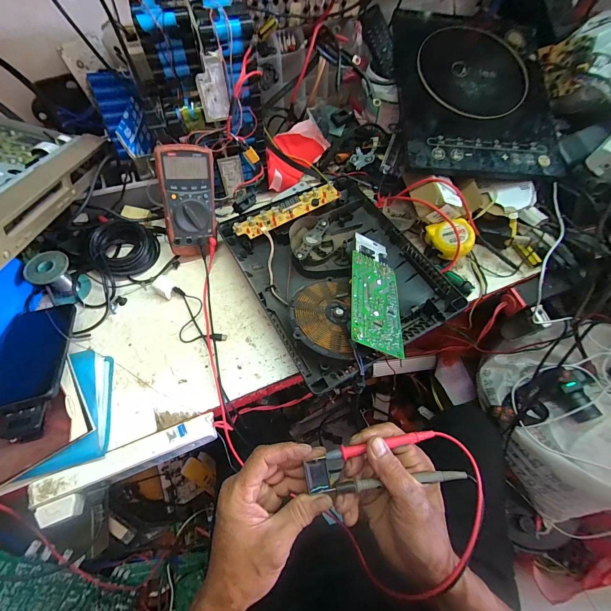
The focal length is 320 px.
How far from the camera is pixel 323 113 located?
0.645m

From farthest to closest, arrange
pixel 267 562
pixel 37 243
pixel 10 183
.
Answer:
pixel 37 243 > pixel 10 183 > pixel 267 562

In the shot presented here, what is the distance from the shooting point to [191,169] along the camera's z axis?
1.613ft

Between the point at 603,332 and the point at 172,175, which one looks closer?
the point at 172,175

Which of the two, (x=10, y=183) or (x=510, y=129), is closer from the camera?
(x=10, y=183)

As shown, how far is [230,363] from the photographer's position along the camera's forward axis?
0.477 m

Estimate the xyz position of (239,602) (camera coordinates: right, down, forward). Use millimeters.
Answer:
(-56, 251, 269)

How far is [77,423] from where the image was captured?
1.320 feet

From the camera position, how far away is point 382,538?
12.46 inches

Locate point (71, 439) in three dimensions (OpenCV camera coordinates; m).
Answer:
(-0.287, 0.164, 0.390)

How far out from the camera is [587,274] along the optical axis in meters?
0.559

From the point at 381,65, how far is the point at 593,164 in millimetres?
421

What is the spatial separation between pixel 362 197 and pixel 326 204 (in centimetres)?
6.7

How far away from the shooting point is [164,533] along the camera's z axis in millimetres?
699

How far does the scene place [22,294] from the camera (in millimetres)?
486

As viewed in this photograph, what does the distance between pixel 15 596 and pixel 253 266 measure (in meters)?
0.607

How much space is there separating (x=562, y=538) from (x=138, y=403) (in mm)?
886

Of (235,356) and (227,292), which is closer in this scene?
(235,356)

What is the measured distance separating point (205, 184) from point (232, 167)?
7.9cm

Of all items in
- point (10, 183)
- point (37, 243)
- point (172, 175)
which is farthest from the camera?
point (37, 243)

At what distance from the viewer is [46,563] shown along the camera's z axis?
0.508 meters

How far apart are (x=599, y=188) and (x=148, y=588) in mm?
1162

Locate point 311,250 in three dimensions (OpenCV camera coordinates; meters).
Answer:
(0.010, -0.094, 0.544)
